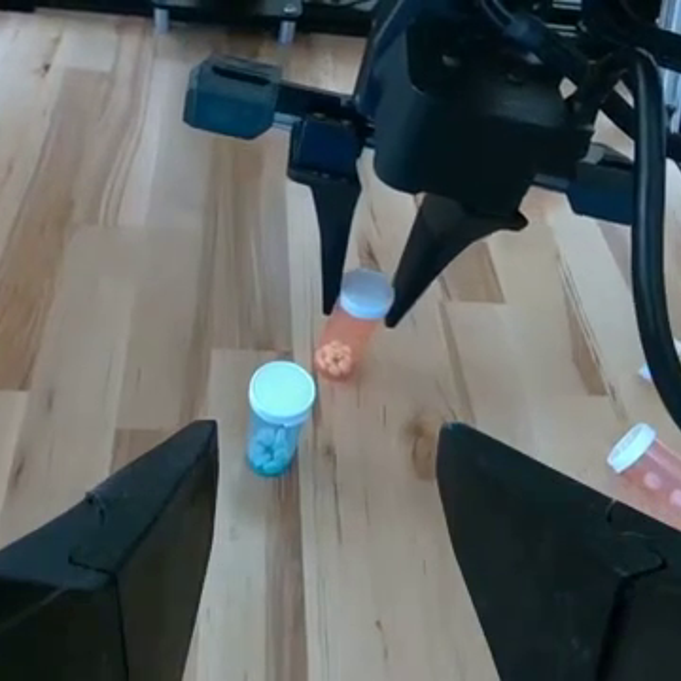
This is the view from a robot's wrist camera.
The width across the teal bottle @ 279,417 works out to 0.02m.
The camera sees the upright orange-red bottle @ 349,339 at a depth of 0.30m.
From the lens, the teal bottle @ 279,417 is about 0.24m away.
